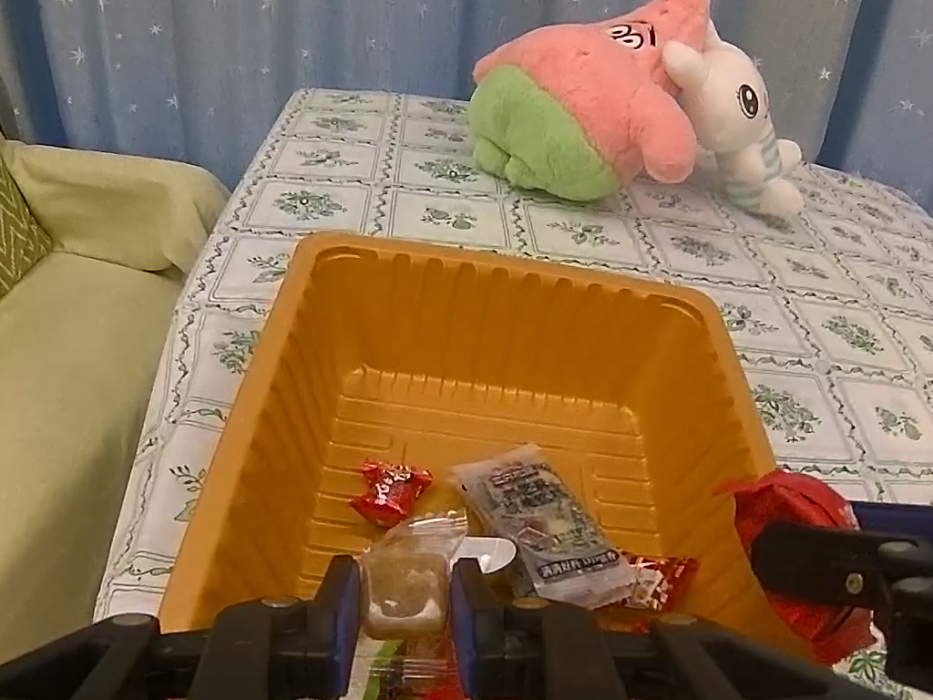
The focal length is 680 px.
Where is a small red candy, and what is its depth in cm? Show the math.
Location: (389, 488)
Edge pixels: (379, 528), (399, 464)
Size in pixels = √((399 - 379)² + (528 - 464)²) = 67 px
Real size ≈ 2.9 cm
Distance = focal length · real size / size in pixels = 680 · 2.9 / 67 = 29.4 cm
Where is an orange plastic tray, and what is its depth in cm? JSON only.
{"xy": [501, 342], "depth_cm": 34.7}
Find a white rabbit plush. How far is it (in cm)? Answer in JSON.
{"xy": [738, 123], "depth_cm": 48.6}
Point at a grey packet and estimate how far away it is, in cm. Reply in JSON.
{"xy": [533, 510], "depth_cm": 26.9}
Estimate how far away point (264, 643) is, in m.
0.087
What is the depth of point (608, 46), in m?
0.467
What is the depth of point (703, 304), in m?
0.328
